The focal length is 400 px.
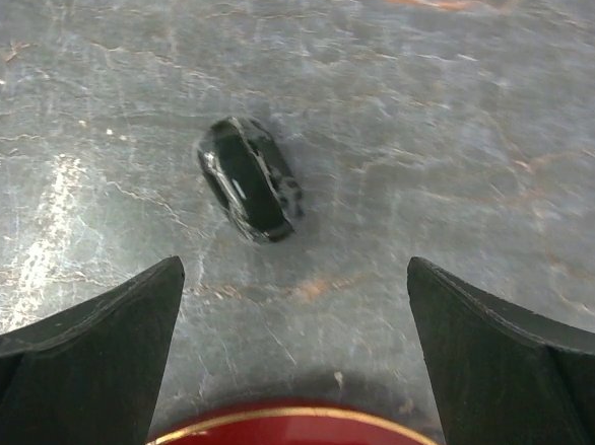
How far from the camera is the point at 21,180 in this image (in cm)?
19.7

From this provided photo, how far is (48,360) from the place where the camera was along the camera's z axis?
0.071 m

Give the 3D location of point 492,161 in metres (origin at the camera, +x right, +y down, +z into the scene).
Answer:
(0.117, -0.036, 0.235)

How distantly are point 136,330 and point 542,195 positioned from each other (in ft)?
0.790

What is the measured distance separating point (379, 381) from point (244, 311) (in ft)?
0.301

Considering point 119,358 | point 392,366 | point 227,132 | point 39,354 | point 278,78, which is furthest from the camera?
point 392,366

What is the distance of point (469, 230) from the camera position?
23.6 cm

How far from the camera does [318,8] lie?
21.1 cm

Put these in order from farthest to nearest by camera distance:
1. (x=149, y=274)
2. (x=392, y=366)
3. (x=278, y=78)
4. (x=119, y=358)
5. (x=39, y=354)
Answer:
1. (x=392, y=366)
2. (x=278, y=78)
3. (x=149, y=274)
4. (x=119, y=358)
5. (x=39, y=354)

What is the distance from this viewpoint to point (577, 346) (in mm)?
70

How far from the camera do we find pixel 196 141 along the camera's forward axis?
20.8 centimetres

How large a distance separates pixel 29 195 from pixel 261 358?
0.485 ft

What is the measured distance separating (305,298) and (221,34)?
14.9 cm

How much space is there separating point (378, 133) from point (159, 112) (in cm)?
11.8

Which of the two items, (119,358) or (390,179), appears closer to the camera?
(119,358)

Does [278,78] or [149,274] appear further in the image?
[278,78]

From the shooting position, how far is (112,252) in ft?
0.678

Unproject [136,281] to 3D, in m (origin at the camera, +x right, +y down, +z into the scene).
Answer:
(-0.049, 0.018, 0.122)

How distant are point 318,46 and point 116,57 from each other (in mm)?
105

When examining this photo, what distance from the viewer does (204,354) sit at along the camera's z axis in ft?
0.719

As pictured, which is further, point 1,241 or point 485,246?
point 485,246

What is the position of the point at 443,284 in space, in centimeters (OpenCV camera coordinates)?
(4.3, 1.8, 11.6)

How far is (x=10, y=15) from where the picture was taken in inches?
7.45
